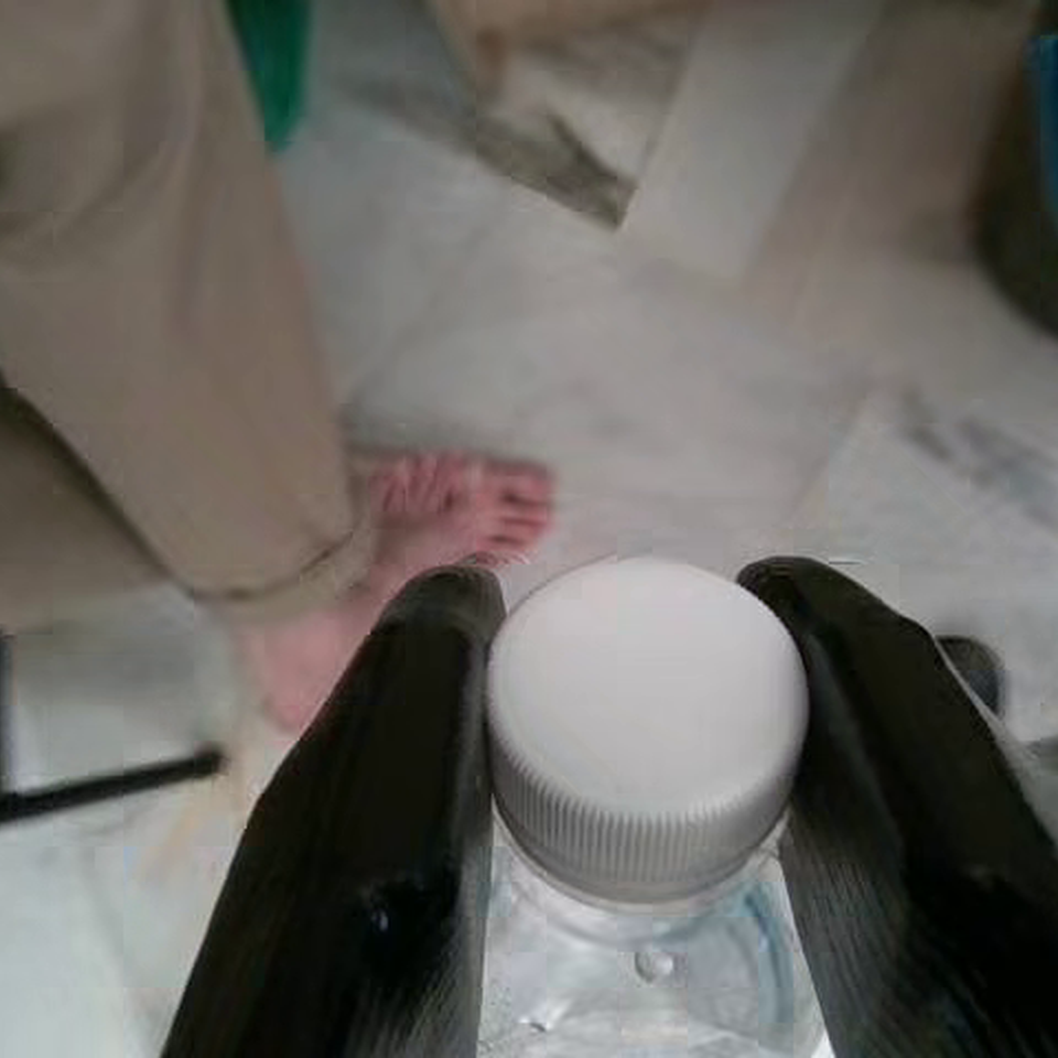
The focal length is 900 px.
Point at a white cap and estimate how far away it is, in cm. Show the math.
Location: (646, 688)
Opposite edges: (648, 558), (648, 900)
Size in pixels = 900 − 558 = 342 px
Physical size ≈ 3.2 cm
Distance = focal length × physical size / size in pixels = 900 × 3.2 / 342 = 8.4 cm
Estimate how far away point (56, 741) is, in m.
0.80
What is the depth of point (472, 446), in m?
0.72
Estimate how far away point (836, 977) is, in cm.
7.3
